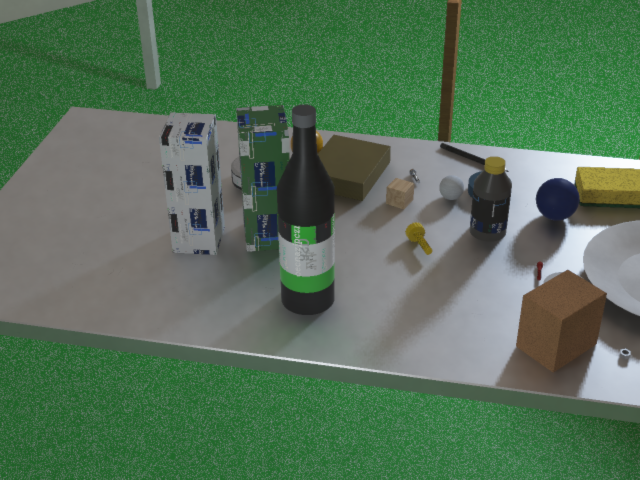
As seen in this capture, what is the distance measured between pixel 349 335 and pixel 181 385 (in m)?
1.163

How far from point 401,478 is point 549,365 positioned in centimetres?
97.5

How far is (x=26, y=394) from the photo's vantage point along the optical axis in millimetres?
2407

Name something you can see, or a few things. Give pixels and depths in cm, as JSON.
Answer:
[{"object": "box", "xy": [192, 182], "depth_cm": 142.7}, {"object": "bolt", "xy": [418, 236], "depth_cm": 150.2}]

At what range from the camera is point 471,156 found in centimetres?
171.0

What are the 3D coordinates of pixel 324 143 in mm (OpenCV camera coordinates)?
(8, -171, 1767)

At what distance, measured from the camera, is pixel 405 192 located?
5.172 ft

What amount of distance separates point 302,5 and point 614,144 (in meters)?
1.607

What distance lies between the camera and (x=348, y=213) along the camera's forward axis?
1588mm

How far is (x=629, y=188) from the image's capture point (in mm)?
1581

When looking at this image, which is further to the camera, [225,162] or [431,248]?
[225,162]

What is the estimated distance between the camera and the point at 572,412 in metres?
1.265

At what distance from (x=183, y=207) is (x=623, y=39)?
3.020 meters

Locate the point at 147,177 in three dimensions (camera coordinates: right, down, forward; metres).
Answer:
(-0.291, -0.105, 1.681)

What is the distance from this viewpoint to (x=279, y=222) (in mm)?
1322

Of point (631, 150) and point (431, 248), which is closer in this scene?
point (431, 248)

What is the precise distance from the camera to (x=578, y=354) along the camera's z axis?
1.309m

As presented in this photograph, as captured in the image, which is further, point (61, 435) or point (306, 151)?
point (61, 435)
